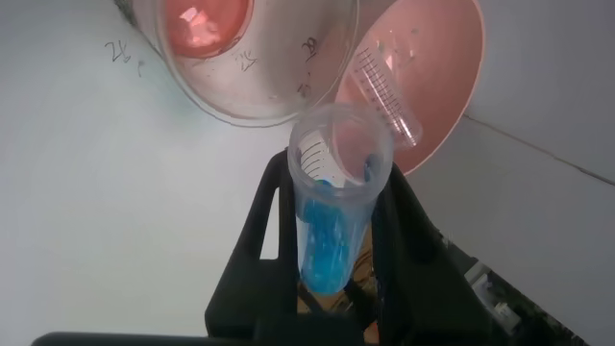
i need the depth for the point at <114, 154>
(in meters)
0.209
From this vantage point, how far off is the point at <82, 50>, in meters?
0.170
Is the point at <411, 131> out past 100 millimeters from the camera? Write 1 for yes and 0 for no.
1
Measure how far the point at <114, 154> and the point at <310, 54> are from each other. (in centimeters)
16.1
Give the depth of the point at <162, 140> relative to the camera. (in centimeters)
22.1
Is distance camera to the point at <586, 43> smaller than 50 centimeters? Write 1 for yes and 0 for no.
1
